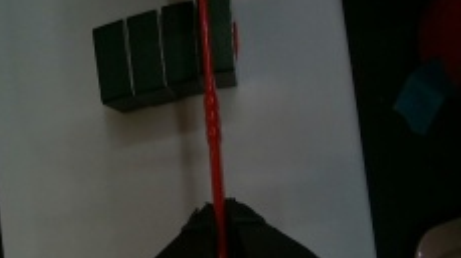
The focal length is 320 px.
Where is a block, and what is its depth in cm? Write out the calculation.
Position in the image: (113, 61)
Endpoints: (98, 71), (129, 64)
Apparent span = √((129 − 98)² + (71 − 64)²) = 32 px
Actual span ≈ 1.9 cm
Depth = focal length × actual span / apparent span = 320 × 1.9 / 32 = 19.0 cm
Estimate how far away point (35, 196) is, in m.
0.23
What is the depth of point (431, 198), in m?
0.19
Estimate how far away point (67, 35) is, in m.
0.22
